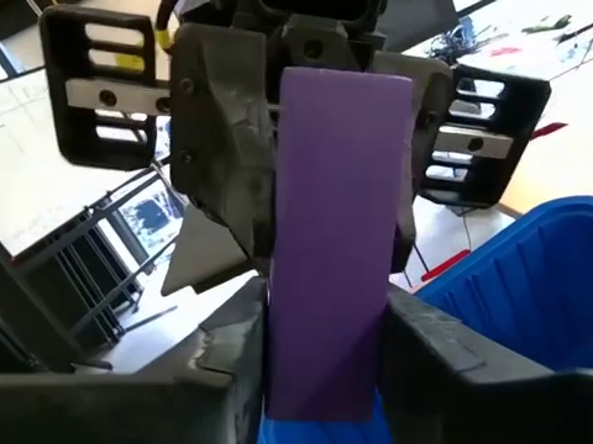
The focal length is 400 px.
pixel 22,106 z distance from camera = 220.1 centimetres
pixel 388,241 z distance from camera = 8.6 centimetres
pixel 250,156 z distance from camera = 10.7 centimetres
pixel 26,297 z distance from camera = 219.7 centimetres
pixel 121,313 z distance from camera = 284.9 centimetres
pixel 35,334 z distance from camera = 236.5 centimetres
